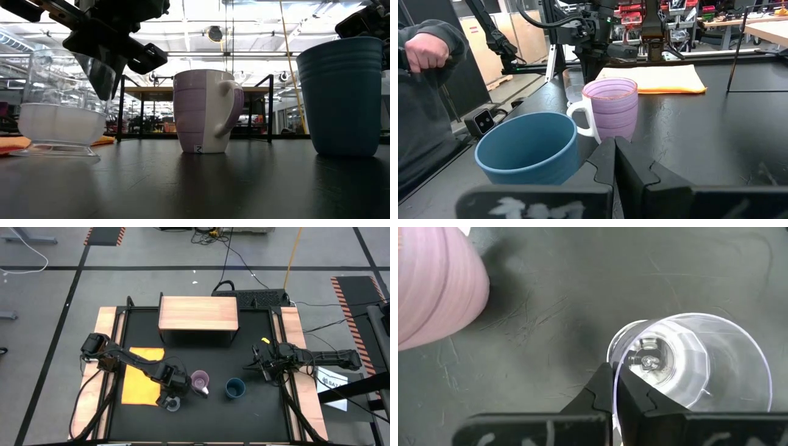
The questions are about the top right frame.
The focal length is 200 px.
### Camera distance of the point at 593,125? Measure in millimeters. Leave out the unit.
293

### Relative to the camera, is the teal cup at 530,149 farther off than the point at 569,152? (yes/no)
yes

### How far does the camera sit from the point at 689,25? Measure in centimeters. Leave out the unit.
193.2

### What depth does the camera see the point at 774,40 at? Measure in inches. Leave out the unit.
11.5

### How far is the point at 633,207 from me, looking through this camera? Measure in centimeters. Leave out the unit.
7.1

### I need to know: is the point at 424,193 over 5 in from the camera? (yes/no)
yes

